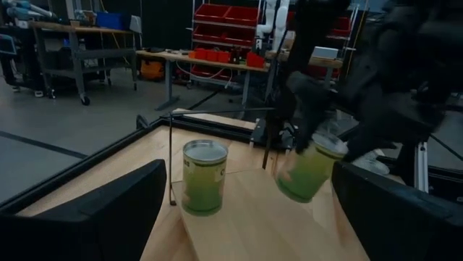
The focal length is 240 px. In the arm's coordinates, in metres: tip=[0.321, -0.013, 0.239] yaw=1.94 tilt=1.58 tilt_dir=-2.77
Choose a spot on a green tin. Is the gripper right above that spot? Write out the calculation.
Green tin: pixel (203, 176)
Spot straight below the gripper: below the picture
Error right in the picture ≈ -0.035 m
Error up in the picture ≈ 0.196 m
Picture right, in the arm's axes = (cos(yaw), sin(yaw)) = (cos(1.94), sin(1.94)) = (-0.361, 0.933)
Picture up, in the arm's axes = (-sin(yaw), cos(yaw)) = (-0.933, -0.361)
Move = error right × picture right + error up × picture up = -0.035 × (-0.361, 0.933) + 0.196 × (-0.933, -0.361) = (-0.170, -0.103) m
New position = tip + move = (0.321, -0.013) + (-0.170, -0.103) = (0.151, -0.116) m
Length of the move = √((-0.170)² + (-0.103)²) = 0.199 m
Lined up (within 0.02 m)? 0.199 ≥ 0.02, so no
